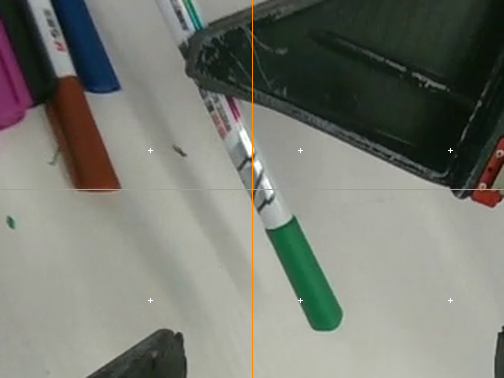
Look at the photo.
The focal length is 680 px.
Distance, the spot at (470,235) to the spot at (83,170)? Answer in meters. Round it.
0.24
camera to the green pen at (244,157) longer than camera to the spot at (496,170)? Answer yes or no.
yes
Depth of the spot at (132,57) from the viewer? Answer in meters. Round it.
0.28
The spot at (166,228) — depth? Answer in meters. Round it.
0.27
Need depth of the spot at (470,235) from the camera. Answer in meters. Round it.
0.39
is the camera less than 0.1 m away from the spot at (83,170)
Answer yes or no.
no
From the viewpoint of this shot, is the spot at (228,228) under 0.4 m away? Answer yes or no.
yes
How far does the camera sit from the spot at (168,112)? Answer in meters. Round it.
0.28
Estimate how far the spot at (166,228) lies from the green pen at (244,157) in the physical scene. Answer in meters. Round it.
0.07
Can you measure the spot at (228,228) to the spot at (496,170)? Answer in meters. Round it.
0.13
